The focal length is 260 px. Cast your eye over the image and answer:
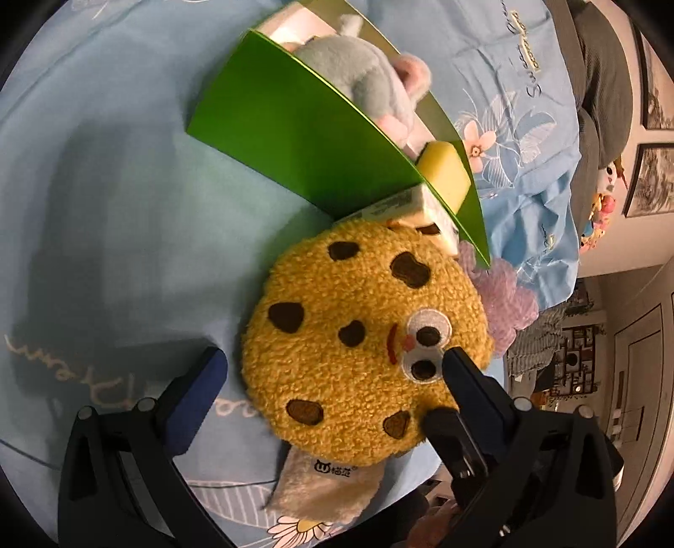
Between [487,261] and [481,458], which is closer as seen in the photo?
[481,458]

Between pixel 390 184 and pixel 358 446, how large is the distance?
135 millimetres

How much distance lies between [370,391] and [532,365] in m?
1.612

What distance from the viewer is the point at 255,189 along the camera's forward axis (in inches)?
5.34

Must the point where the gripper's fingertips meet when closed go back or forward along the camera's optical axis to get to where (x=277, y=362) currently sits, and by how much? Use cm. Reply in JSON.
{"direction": "back", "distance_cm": 2.5}

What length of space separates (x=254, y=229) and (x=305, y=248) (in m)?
0.030

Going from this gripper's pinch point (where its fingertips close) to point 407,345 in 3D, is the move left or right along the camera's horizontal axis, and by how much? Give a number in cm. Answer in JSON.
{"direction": "right", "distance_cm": 3.2}

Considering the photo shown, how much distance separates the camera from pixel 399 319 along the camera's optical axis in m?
0.116

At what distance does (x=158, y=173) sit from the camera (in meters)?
0.094

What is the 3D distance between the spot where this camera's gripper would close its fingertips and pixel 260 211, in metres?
0.083

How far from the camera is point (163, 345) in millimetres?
89

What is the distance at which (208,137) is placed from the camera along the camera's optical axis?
0.111m

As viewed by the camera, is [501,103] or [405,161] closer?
[405,161]

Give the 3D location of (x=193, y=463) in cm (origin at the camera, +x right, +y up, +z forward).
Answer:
(-6.7, -8.8, 8.2)

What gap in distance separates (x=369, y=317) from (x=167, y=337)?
9.1cm

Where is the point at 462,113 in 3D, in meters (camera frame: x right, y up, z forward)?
(0.172, 0.223, 0.275)

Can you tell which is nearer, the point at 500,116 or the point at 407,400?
the point at 407,400

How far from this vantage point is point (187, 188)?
0.346ft

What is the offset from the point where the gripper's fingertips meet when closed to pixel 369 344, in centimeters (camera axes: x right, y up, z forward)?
(1.4, 0.4, -1.9)

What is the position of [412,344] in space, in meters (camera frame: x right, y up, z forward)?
(0.034, -0.031, 0.111)

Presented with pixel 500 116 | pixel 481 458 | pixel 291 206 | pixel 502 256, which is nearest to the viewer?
pixel 481 458

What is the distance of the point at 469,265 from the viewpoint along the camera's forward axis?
0.151 m

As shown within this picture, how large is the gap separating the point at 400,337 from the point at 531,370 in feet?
5.336

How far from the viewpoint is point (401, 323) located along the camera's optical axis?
11.5 centimetres

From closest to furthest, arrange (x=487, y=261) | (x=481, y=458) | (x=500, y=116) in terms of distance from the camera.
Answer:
(x=481, y=458) < (x=487, y=261) < (x=500, y=116)

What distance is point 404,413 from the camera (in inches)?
3.97

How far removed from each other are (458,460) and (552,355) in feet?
5.527
